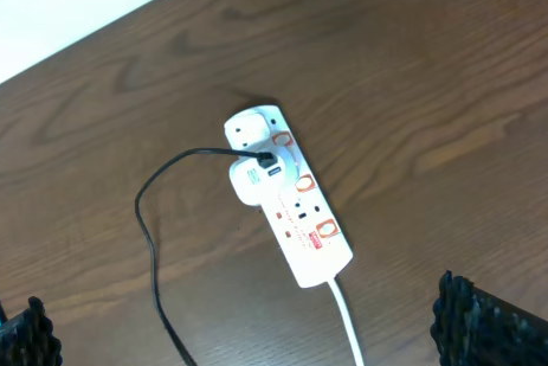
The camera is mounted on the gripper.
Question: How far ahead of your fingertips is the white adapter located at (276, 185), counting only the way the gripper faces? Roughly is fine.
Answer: Approx. 11 in.

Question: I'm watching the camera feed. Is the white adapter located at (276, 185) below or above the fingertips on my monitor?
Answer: Above.

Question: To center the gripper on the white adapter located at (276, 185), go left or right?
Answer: Right.

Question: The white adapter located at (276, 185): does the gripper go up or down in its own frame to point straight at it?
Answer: Down.

